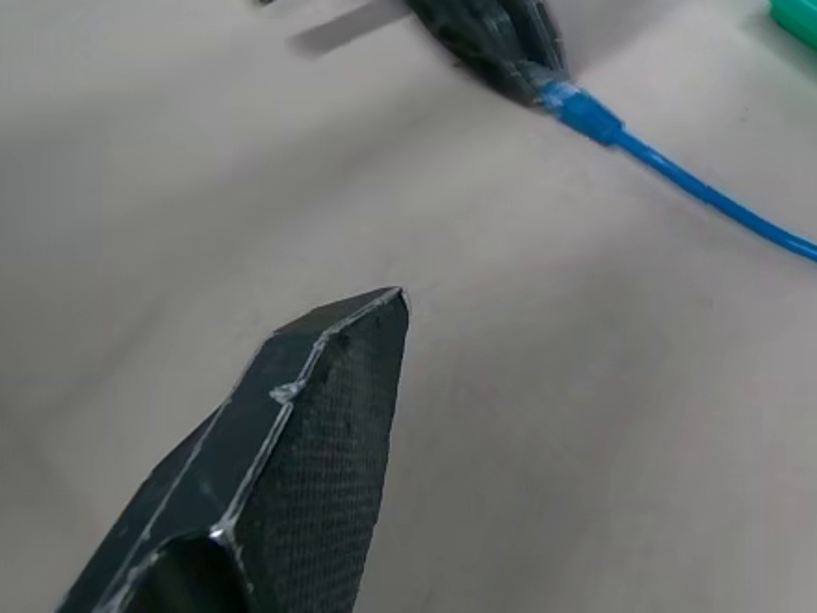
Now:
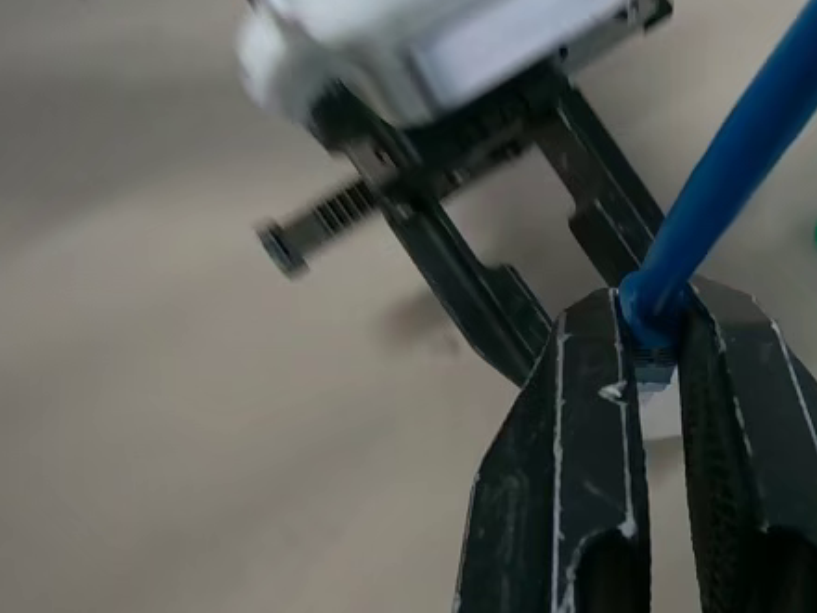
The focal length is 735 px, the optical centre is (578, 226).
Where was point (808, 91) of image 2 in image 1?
on the gripper
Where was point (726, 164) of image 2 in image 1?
on the gripper
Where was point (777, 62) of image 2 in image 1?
on the gripper
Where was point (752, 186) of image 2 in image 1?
on the gripper
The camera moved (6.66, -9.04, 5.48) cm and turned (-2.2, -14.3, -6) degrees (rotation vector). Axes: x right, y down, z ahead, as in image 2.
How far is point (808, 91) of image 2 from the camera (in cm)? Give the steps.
Same point in image 1: it moves with the camera, so can't triangulate
Depth: about 6.2 cm
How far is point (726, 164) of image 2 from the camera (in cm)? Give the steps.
Same point in image 1: it moves with the camera, so can't triangulate
Depth: about 6.8 cm
